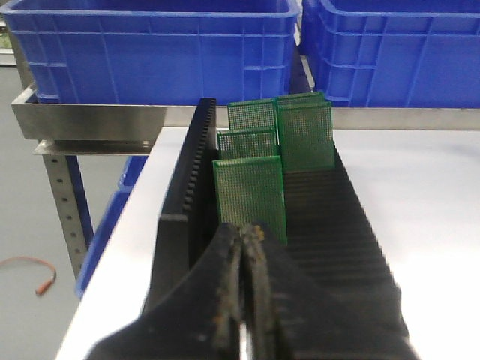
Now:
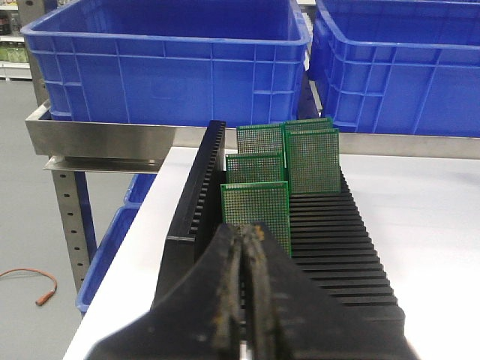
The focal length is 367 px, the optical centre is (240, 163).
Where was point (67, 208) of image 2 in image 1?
[61, 194]
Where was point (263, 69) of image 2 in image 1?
[252, 43]
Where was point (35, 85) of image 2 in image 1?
[19, 67]
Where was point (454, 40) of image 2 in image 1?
[447, 9]
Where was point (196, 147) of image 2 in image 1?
[186, 126]
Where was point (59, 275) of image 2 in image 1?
[58, 263]
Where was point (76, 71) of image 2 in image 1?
[60, 51]
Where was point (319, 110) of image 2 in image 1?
[312, 87]
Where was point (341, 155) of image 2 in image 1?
[334, 130]
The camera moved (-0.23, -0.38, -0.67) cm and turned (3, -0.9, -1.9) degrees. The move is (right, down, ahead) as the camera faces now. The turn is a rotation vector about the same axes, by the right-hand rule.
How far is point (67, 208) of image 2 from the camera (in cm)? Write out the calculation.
Same point in image 1: (61, 194)
Lens distortion: small
Corrected for the turn = (61, 194) rotated by (-3, 0.9, 1.9) degrees = (66, 207)
Disparity in x = 66 - 67 = -1 px, too small to triangulate
Depth ≈ 83.4 cm
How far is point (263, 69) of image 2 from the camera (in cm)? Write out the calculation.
Same point in image 1: (252, 43)
Lens distortion: small
Corrected for the turn = (252, 43) rotated by (-3, 0.9, 1.9) degrees = (261, 64)
Disparity in y = 64 - 69 = -5 px, too small to triangulate
Depth ≈ 55.0 cm
